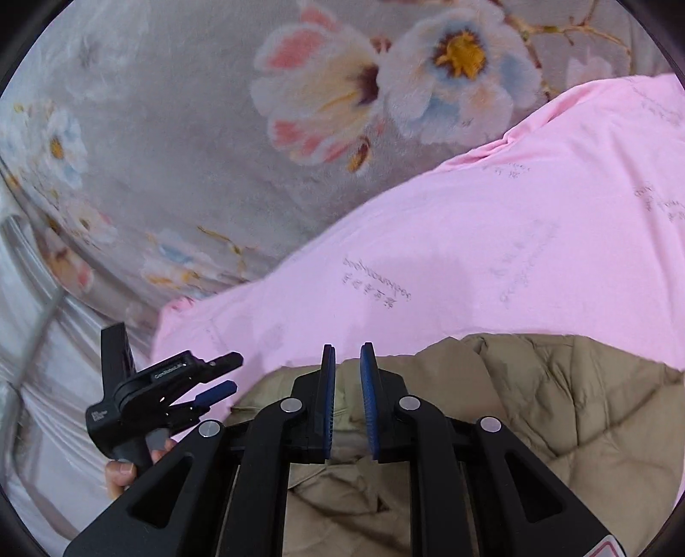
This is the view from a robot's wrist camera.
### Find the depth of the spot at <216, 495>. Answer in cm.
I'd say 4.7 centimeters.

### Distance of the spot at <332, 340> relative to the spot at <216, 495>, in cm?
They're about 23.8 centimeters apart.

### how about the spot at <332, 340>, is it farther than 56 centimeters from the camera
No

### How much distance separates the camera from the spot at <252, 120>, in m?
I'd say 0.265 meters.

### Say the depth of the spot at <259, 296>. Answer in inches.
18.6 inches from the camera.

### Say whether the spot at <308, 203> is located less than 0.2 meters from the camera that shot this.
No

